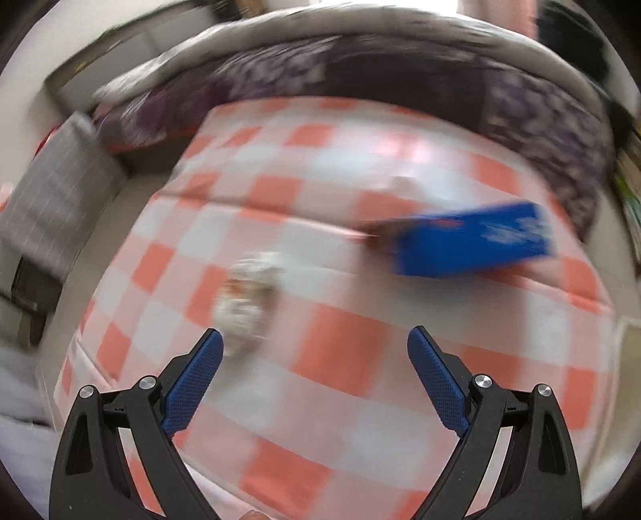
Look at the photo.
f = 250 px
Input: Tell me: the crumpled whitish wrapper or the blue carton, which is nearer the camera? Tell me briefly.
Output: The blue carton.
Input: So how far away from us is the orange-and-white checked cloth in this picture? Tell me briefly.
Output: I'd estimate 169 mm.
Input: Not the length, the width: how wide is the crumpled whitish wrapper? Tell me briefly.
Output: It's about 44 mm across.
